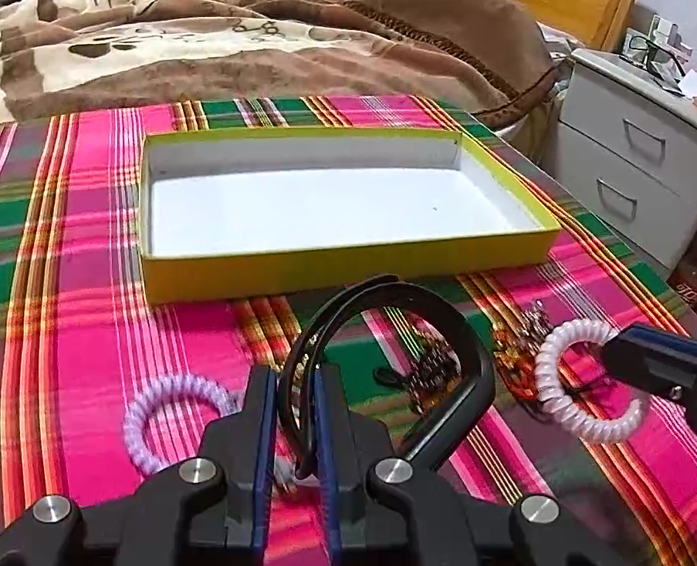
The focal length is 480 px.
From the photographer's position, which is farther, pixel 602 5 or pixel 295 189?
pixel 602 5

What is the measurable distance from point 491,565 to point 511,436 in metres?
0.168

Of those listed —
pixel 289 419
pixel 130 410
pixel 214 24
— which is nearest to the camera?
pixel 289 419

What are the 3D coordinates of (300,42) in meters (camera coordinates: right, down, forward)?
(-0.089, -0.486, 0.870)

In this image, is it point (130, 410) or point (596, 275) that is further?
point (596, 275)

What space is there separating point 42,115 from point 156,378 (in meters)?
0.509

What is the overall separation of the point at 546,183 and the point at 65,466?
18.34 inches

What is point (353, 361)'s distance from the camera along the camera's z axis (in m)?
0.242

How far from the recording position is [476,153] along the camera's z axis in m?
0.401

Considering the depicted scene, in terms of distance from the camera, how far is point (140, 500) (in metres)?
0.068

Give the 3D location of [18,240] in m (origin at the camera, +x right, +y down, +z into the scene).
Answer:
(-0.215, -0.025, 0.255)

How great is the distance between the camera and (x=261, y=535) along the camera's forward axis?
6.9 centimetres

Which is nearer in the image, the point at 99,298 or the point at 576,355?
the point at 99,298

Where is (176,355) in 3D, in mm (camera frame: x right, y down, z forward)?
(-84, 37, 222)

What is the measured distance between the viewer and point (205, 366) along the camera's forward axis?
0.221 meters

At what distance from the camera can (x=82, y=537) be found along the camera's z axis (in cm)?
6.1

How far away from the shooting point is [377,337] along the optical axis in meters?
0.258

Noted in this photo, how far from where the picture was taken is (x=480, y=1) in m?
0.883

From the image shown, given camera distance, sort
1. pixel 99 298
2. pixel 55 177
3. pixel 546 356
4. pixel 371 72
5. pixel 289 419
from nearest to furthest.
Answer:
pixel 289 419 < pixel 546 356 < pixel 99 298 < pixel 55 177 < pixel 371 72

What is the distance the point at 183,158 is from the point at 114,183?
5.7cm

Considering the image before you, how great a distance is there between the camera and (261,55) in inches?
30.14

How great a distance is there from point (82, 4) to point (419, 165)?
1.111 meters

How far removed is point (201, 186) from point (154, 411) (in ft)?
0.628
